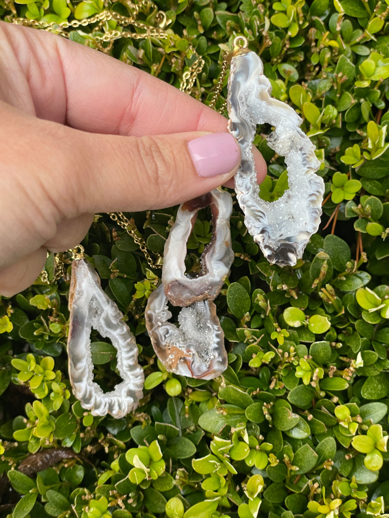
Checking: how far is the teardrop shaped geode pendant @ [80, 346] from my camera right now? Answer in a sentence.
The teardrop shaped geode pendant @ [80, 346] is at a depth of 17.7 cm.
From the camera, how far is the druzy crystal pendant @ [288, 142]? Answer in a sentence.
The druzy crystal pendant @ [288, 142] is at a depth of 16.1 cm.
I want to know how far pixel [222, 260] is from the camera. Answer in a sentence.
The distance from the camera to pixel [222, 260] is 17.5 cm.
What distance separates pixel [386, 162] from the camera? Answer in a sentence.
In this image, the depth of pixel [386, 162] is roughly 17.3 cm.
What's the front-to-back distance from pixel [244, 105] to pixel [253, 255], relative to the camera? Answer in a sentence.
From the camera, pixel [253, 255] is more distant than pixel [244, 105] by 2.9 cm.
